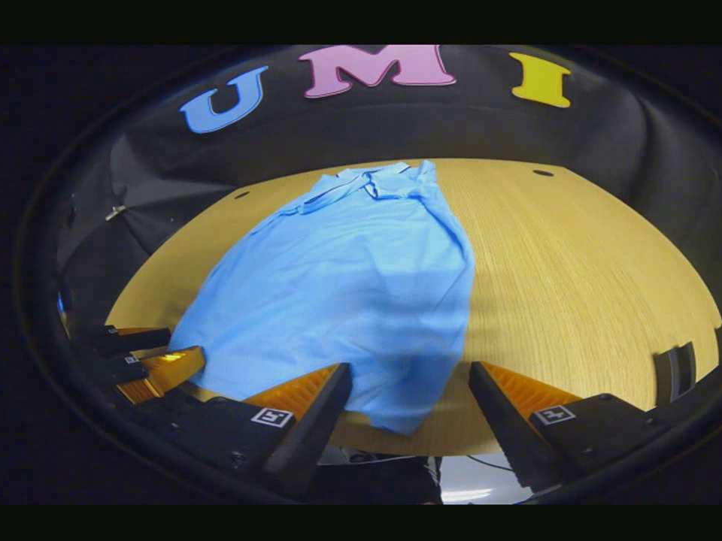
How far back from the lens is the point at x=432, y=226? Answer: Approximately 28.9 centimetres.
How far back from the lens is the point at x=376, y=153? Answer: Approximately 61.9 centimetres.
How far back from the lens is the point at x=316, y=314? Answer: Approximately 21.4 centimetres.
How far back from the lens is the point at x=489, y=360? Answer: Approximately 13.5 centimetres.
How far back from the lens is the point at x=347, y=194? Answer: Approximately 44.0 centimetres.
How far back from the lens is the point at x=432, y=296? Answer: Approximately 19.7 centimetres.
